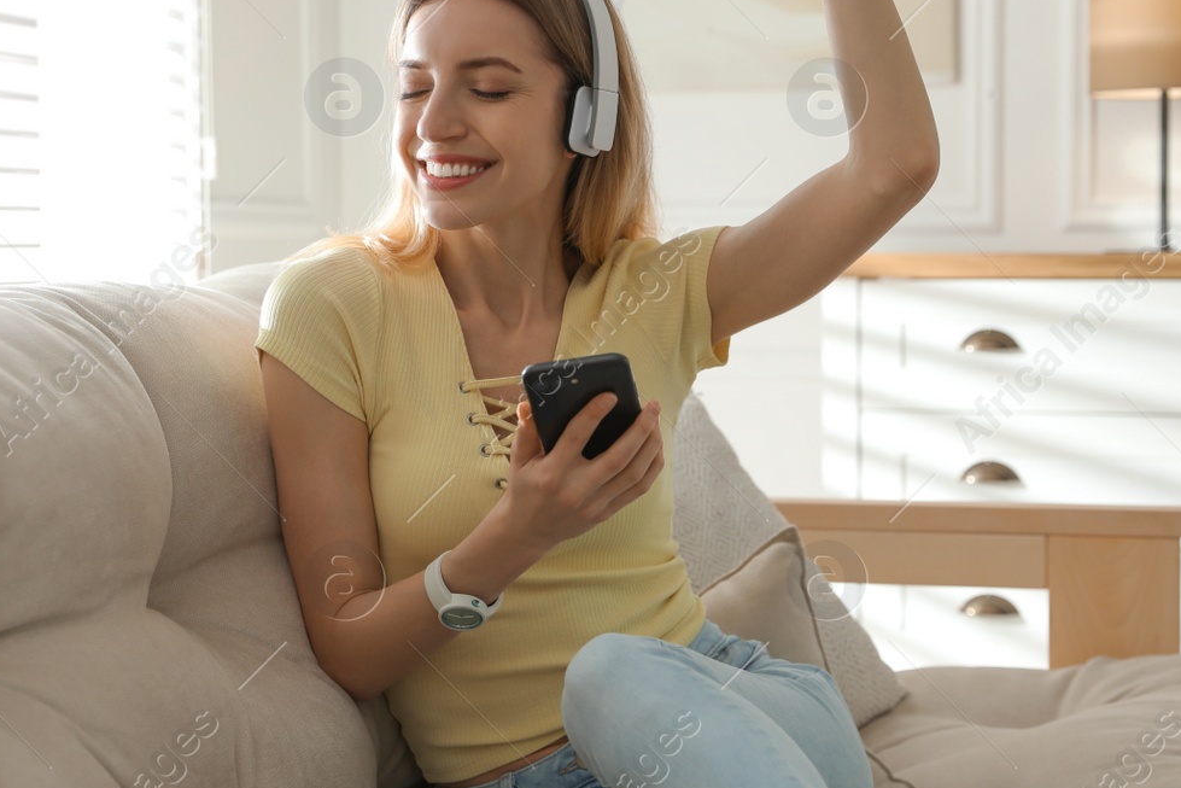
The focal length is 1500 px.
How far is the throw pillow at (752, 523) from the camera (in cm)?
164.1
